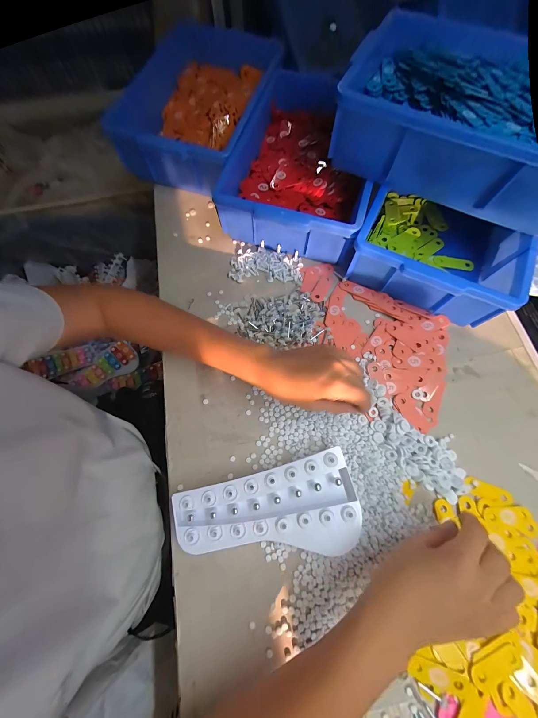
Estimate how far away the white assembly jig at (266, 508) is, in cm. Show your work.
Edge pixels: (179, 545), (356, 493)
Real size ≈ 23.9 cm
Size in pixels = sqrt((356 - 179)^2 + (545 - 493)^2) = 184 px
Focal length ≈ 250 px
Distance from the camera = focal length * real size / size in pixels = 250 * 23.9 / 184 = 32.5 cm
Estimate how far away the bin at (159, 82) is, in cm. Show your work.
Edge pixels: (225, 29), (145, 180)
Real size ≈ 33.1 cm
Size in pixels = sqrt((225 - 145)^2 + (180 - 29)^2) = 171 px
Distance from the camera = focal length * real size / size in pixels = 250 * 33.1 / 171 = 48.4 cm
